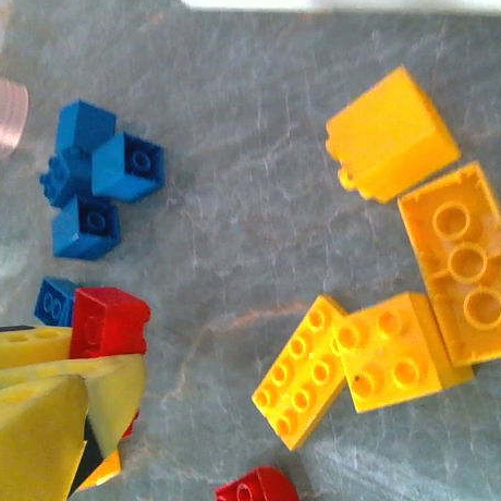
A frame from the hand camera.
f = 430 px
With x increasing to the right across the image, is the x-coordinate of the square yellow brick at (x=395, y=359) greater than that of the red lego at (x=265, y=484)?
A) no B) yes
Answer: B
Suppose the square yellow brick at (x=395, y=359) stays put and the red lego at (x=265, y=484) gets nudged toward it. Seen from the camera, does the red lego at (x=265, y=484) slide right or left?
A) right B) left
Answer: A
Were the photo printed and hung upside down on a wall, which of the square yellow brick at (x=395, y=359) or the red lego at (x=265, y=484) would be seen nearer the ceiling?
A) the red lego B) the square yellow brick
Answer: A
